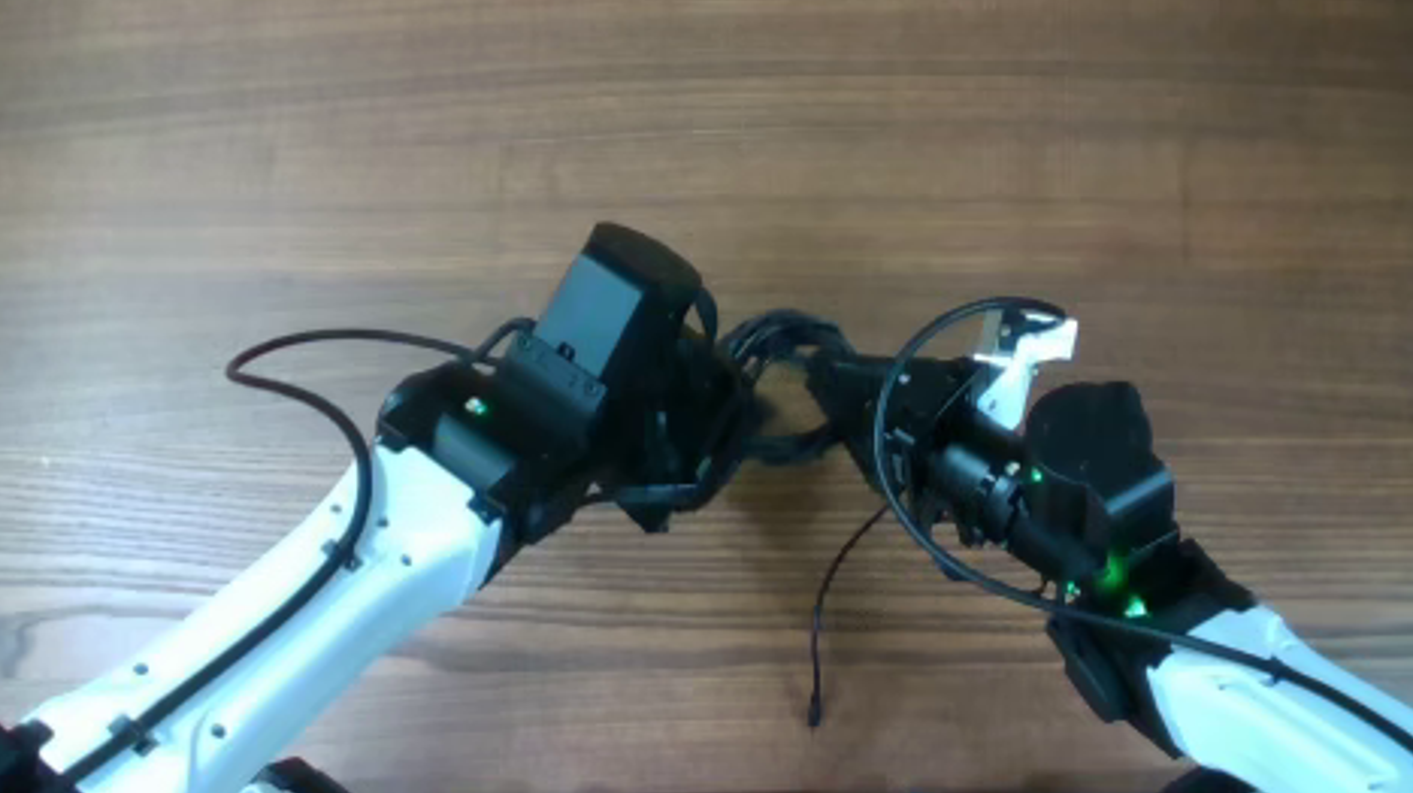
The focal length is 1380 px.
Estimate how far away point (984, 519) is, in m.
0.723
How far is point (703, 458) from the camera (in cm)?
71.4
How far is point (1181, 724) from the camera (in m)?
0.620
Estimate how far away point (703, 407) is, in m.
0.710
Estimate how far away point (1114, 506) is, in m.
0.619
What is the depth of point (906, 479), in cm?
74.5
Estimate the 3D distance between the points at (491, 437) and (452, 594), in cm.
6.5
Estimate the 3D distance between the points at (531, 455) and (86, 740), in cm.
19.9
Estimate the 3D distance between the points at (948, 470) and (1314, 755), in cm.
24.5
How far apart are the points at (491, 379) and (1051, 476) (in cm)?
26.0
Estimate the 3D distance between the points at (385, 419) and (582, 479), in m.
0.089
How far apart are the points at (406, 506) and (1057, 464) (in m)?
0.296
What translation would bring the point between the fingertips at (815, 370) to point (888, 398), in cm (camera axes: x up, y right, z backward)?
-1.6, 4.1, 1.1
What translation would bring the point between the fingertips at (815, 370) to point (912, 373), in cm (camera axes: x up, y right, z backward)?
-0.1, 5.0, 4.3
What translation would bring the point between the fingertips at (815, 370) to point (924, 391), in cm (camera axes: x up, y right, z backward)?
-1.1, 5.5, 5.6
